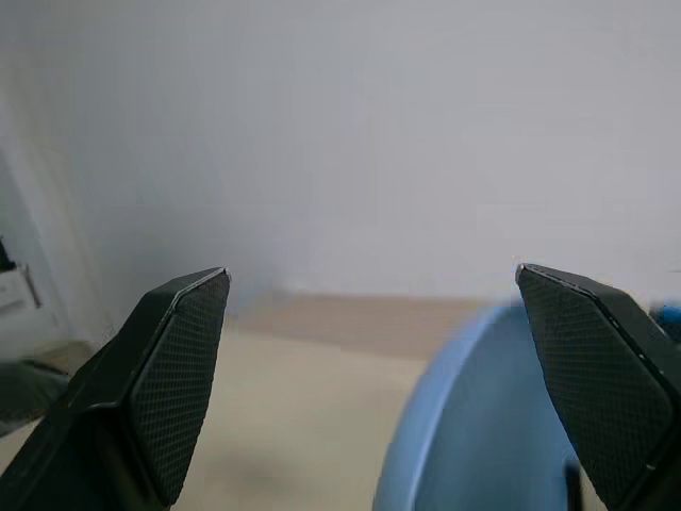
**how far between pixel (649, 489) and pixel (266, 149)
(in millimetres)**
roughly 799 millimetres

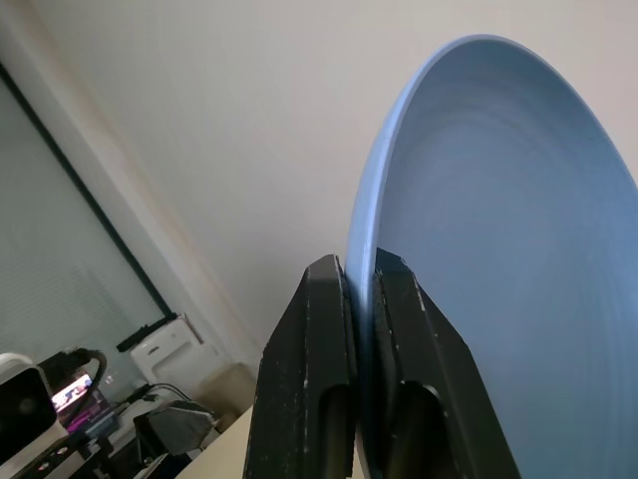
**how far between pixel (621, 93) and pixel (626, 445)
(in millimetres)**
roughly 503 millimetres

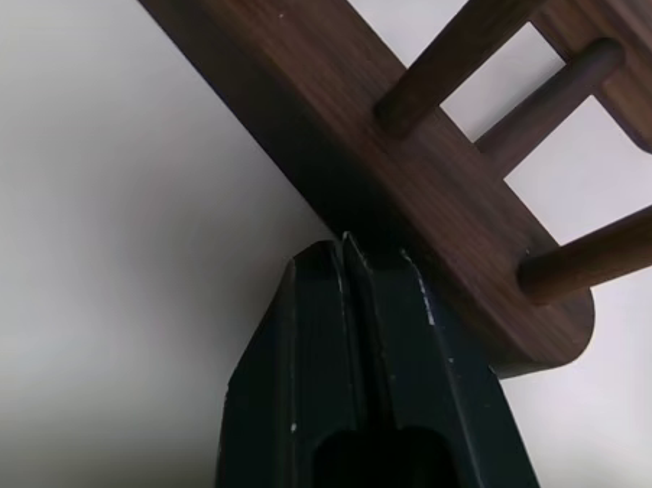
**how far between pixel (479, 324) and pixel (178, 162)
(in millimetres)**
roughly 60 millimetres

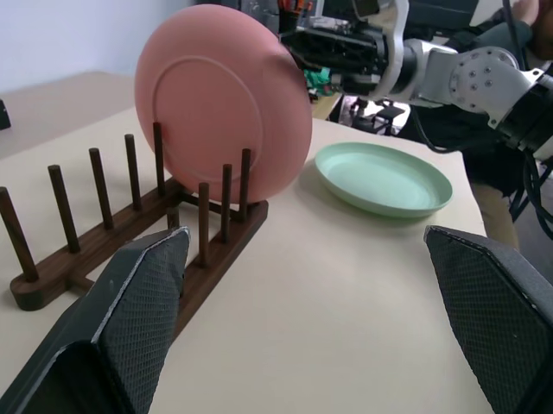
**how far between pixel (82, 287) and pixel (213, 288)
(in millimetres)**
roughly 103 millimetres

